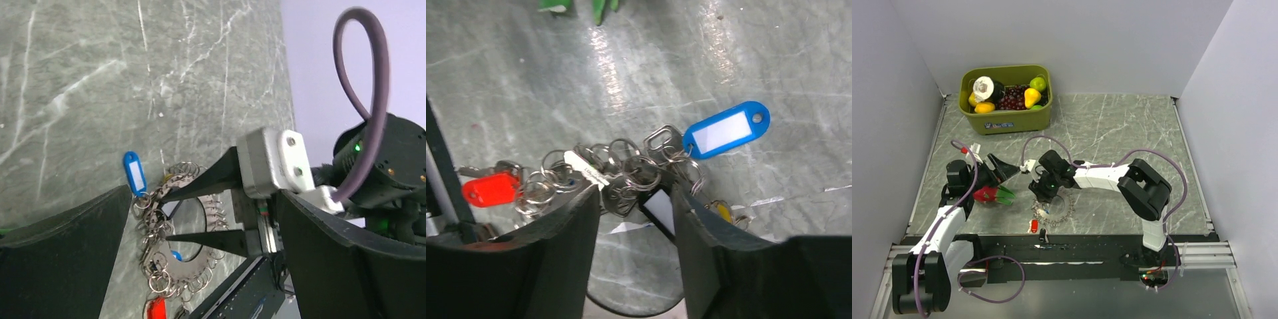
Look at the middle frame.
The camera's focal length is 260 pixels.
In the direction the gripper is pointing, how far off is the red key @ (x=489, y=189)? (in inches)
0.7 in.
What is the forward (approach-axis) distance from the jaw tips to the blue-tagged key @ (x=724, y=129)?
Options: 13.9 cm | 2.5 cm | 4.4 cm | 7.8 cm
2.5 cm
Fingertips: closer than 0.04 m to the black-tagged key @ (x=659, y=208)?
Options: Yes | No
Yes
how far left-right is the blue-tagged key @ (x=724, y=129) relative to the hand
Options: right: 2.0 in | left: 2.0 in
right: 2.0 in
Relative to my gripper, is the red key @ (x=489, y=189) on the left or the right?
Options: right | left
left
